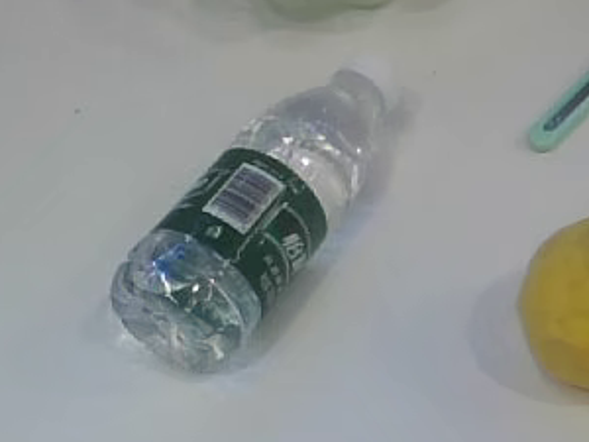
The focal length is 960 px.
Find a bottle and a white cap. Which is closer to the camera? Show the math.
Bottle: pixel (195, 287), depth ~ 38.1 cm
White cap: pixel (374, 67), depth ~ 46.4 cm
Depths: 38.1 < 46.4
Closer: bottle
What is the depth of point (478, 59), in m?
0.526
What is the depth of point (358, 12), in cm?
56.2
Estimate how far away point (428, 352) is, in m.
0.412
